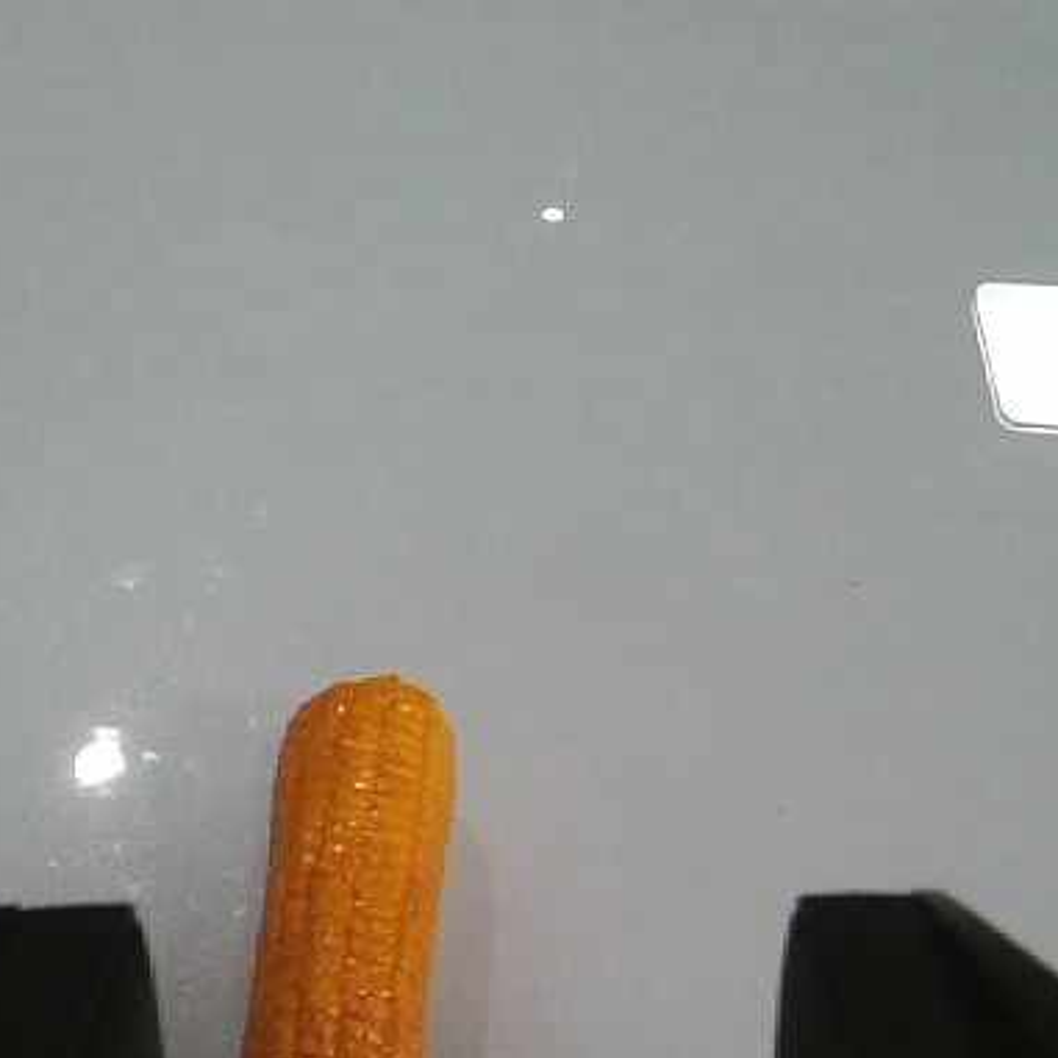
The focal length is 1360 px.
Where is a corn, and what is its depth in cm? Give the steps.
Pixel: (367, 770)
Edge pixels: (257, 968), (428, 987)
Apparent span = sqrt((428 - 257)^2 + (987 - 968)^2) = 172 px
Actual span: about 3.8 cm
Depth = focal length * actual span / apparent span = 1360 * 3.8 / 172 = 30.0 cm
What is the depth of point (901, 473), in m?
0.440
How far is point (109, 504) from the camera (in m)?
0.426
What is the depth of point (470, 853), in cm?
35.8
